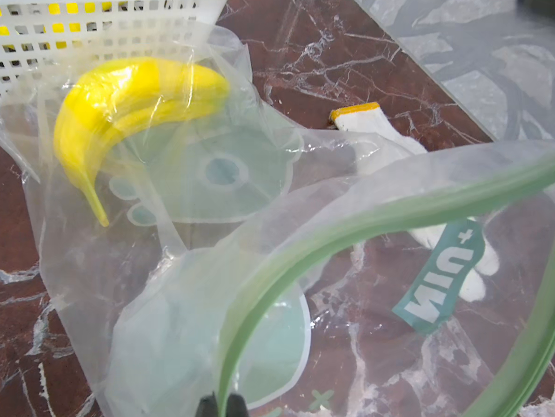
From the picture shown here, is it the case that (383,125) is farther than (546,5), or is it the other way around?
(383,125)

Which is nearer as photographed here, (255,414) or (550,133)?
(255,414)

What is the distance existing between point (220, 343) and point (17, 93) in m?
0.25

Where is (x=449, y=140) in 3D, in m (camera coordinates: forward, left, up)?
(0.424, -0.198, 0.073)

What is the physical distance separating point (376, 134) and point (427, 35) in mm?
300

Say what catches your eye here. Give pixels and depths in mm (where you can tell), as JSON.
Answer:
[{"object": "zip-top bag", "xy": [145, 265]}, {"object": "banana", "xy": [126, 101], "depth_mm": 217}]

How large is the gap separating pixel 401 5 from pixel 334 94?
0.29 meters

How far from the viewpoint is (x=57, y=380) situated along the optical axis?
158 millimetres

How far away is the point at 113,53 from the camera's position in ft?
0.75

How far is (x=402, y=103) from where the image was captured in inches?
16.97

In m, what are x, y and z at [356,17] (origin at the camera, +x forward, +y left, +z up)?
(0.505, -0.107, 0.258)

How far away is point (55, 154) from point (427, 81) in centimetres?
46.4

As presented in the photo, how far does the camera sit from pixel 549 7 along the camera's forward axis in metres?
0.08

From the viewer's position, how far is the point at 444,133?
0.43 metres

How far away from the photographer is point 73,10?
0.19 metres

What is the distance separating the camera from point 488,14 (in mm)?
508

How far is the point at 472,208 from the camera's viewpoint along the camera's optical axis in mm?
89

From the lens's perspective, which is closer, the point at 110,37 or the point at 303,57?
the point at 110,37
